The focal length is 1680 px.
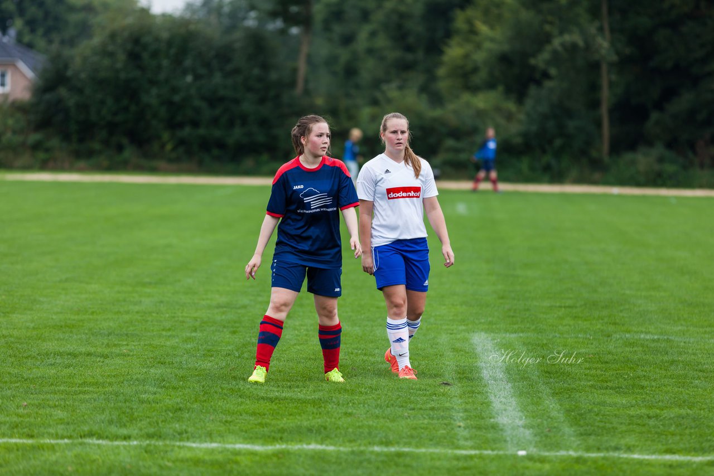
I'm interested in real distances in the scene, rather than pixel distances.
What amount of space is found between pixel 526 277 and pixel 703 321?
6.09 meters

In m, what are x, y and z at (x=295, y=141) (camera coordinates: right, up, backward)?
(-0.44, 0.70, -12.21)

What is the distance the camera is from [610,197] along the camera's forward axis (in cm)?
5850

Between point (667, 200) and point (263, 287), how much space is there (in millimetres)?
36097

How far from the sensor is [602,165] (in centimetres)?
7669

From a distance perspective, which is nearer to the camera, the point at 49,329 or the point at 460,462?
the point at 460,462

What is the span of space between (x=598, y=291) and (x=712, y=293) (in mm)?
1409

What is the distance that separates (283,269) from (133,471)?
374cm

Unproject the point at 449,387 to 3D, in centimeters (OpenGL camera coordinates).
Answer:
(66, -106, -1188)

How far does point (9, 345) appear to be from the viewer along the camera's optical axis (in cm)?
1441

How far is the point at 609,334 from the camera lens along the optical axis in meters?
16.1

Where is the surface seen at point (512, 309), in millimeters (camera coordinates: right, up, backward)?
(1742, -795, -18812)

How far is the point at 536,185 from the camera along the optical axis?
7181 cm

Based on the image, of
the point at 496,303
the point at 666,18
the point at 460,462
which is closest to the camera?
the point at 460,462

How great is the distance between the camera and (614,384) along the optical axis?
12203 mm

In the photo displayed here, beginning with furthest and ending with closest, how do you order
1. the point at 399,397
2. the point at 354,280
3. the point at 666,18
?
the point at 666,18
the point at 354,280
the point at 399,397

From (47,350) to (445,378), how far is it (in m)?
3.62

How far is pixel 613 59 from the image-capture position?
73.6 meters

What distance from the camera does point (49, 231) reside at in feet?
106

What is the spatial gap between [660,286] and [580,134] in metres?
55.8

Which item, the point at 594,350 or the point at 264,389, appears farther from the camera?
the point at 594,350

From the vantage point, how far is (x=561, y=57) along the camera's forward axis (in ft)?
253
